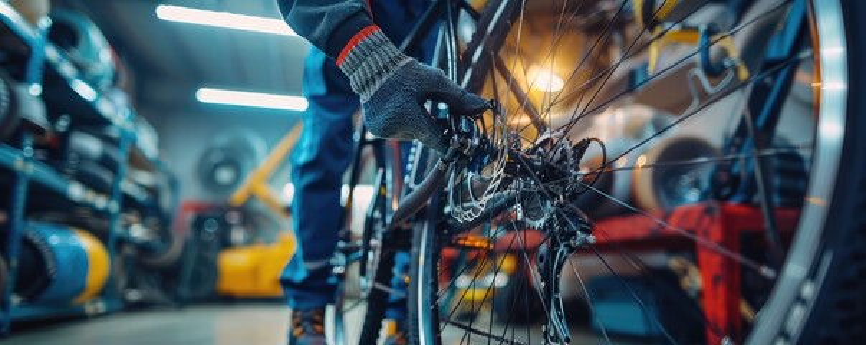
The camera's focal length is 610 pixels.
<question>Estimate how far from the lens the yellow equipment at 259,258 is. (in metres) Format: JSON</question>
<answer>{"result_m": 4.204}</answer>
